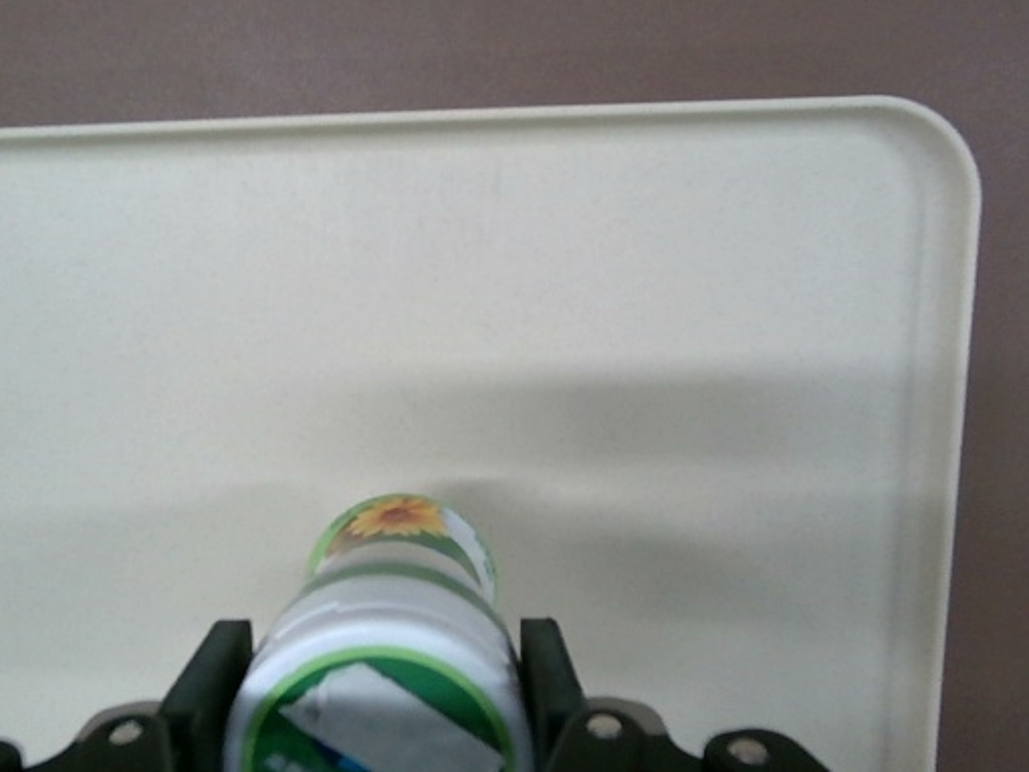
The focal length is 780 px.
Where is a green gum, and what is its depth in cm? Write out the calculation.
Location: (378, 744)
Edges: (247, 678), (515, 678)
Size in pixels = 515 - 247 = 268 px
Actual size ≈ 4.4 cm
Distance = focal length · actual size / size in pixels = 780 · 4.4 / 268 = 12.8 cm
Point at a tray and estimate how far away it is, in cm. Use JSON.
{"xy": [87, 299], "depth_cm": 26.8}
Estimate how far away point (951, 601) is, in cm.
27.3
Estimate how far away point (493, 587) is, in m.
0.201
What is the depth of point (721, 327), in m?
0.260
